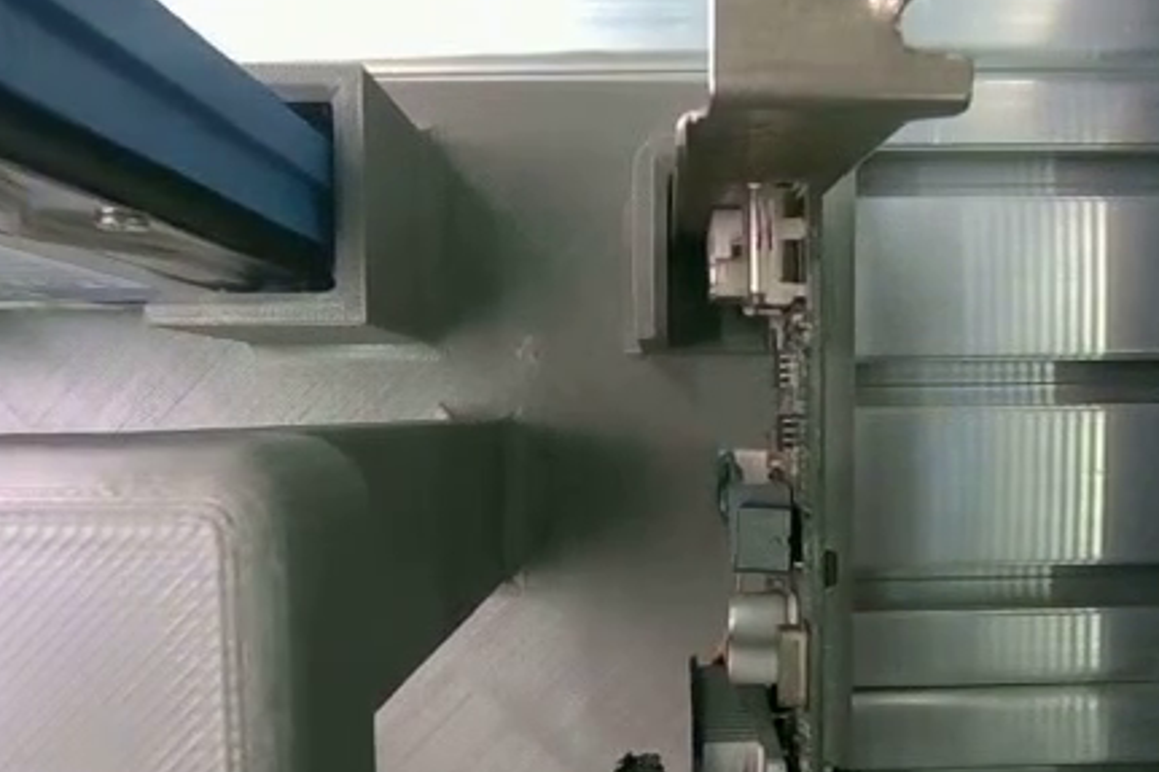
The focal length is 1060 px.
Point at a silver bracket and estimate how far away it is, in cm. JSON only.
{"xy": [816, 76], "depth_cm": 7.5}
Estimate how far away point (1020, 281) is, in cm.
20.2
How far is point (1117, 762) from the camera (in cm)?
20.9
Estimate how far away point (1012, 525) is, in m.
0.206
